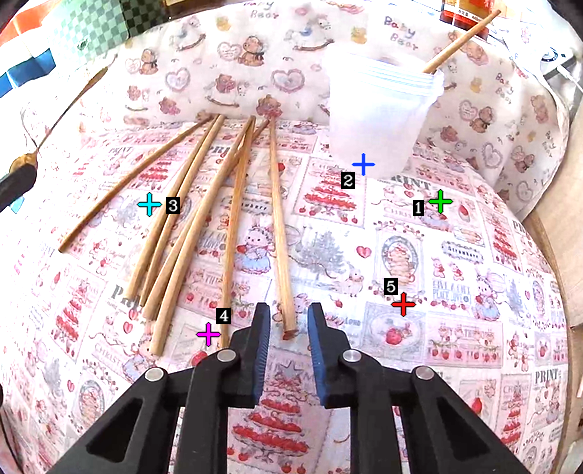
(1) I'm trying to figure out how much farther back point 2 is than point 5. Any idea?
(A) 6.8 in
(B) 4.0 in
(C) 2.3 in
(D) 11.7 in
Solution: (C) 2.3 in
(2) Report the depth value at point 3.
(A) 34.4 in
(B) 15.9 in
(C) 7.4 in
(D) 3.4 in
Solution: (C) 7.4 in
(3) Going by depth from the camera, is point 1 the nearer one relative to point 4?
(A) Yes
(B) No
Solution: (B) No
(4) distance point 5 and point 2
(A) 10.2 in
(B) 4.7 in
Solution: (B) 4.7 in
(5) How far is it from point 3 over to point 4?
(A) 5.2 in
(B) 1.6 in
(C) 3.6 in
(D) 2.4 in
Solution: (A) 5.2 in
